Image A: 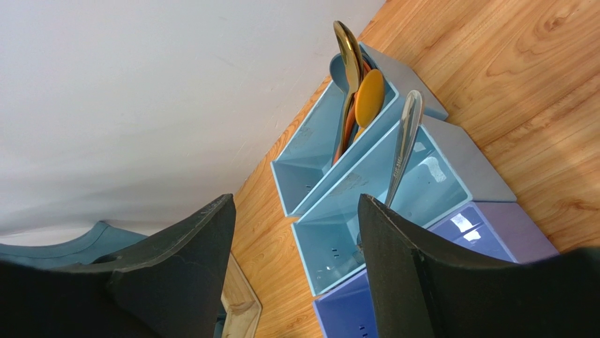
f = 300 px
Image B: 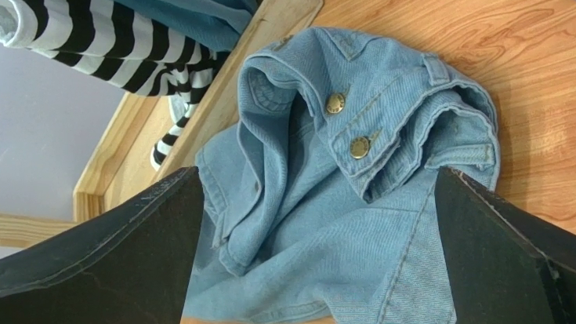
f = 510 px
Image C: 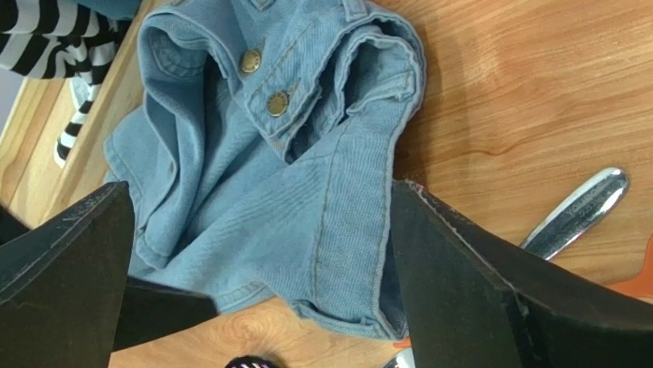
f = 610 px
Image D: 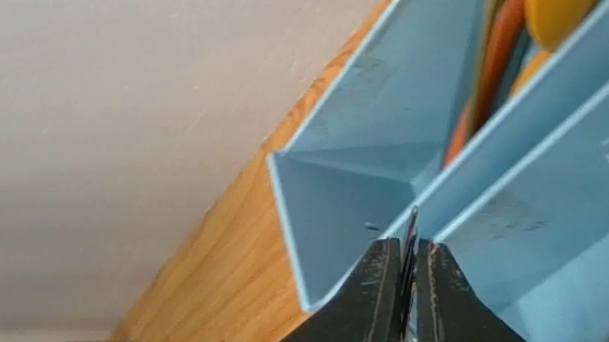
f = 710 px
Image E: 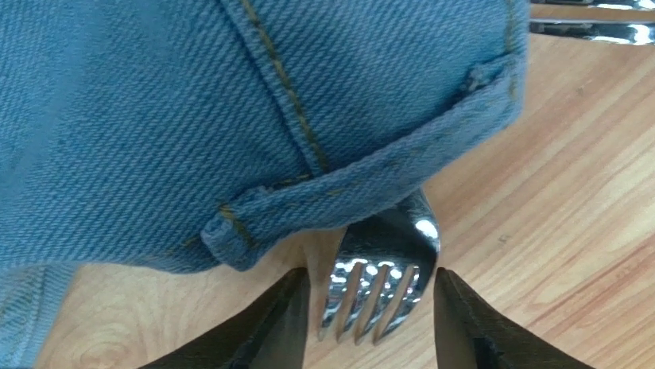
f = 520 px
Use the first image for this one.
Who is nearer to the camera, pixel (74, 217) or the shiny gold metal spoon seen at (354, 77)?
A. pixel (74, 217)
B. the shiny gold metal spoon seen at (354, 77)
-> B
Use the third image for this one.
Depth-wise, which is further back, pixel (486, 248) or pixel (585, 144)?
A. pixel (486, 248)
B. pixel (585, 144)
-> B
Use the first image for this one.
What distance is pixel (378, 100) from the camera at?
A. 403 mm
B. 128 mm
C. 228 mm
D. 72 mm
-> C
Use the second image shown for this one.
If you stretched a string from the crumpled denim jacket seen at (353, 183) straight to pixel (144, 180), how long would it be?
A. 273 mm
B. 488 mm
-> B
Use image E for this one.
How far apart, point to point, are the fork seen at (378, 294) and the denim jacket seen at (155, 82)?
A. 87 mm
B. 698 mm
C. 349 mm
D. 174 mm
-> A
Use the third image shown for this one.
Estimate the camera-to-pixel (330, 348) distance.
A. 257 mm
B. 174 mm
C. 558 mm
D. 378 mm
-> D
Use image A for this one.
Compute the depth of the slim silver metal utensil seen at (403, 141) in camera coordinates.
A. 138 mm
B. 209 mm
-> B
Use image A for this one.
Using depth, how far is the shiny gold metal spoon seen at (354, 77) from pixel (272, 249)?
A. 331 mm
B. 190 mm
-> A
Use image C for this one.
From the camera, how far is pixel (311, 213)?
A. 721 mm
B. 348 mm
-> B
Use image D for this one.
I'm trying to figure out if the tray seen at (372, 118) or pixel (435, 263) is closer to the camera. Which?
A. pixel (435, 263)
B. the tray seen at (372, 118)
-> A
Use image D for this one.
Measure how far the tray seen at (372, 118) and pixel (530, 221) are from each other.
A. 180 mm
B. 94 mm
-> B
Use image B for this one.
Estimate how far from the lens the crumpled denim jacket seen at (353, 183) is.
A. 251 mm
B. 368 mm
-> B
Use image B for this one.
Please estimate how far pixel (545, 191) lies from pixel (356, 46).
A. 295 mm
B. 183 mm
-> B
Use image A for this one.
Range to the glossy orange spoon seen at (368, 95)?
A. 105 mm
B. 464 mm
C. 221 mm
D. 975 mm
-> C
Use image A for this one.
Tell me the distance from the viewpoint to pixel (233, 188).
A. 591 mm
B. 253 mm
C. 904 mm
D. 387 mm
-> A
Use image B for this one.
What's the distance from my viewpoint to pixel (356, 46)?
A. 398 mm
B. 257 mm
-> A
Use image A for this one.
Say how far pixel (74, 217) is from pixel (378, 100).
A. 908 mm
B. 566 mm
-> B
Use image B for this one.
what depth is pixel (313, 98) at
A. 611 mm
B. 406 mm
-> B
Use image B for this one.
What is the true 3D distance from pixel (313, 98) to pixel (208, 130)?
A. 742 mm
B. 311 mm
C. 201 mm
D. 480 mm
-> C
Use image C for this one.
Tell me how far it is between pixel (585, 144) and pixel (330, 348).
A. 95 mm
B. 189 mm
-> B
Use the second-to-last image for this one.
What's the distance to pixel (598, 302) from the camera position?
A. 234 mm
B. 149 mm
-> A
